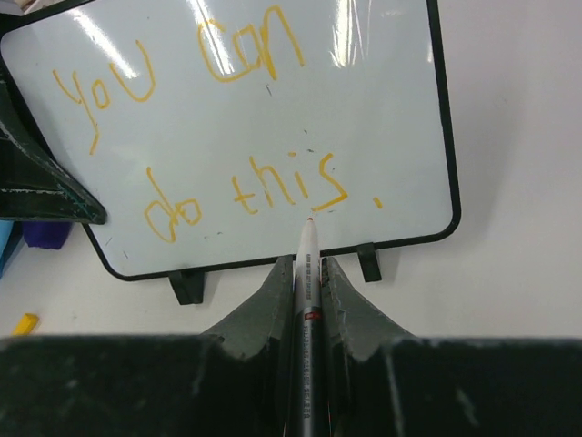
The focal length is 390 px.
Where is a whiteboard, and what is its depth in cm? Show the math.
Pixel: (238, 116)
Opposite edges: (49, 145), (446, 97)
Apparent span = √((446 - 49)² + (145 - 97)²) = 400 px
Physical span ≈ 29.3 cm
Distance = focal length · physical span / apparent span = 390 · 29.3 / 400 = 28.6 cm
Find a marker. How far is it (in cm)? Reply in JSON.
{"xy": [307, 405], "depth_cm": 8.5}
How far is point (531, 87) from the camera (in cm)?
37.0
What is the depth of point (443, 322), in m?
0.285
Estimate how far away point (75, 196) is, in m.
0.306
